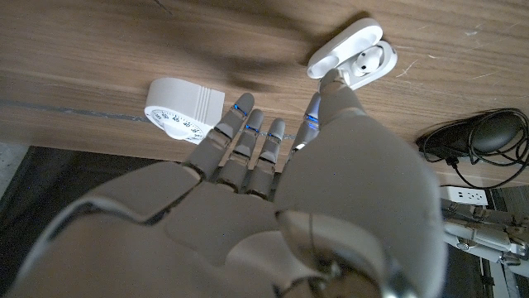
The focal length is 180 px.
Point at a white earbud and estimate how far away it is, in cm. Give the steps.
Location: (366, 64)
Opposite edges: (363, 52), (372, 71)
Span in pixels = √((372 - 363)² + (71 - 52)²) = 21 px
Physical span ≈ 1.6 cm
Depth = focal length · physical span / span in pixels = 180 · 1.6 / 21 = 13.7 cm
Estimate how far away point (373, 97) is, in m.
0.213
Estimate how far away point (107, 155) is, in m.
0.544
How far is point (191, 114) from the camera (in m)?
0.204
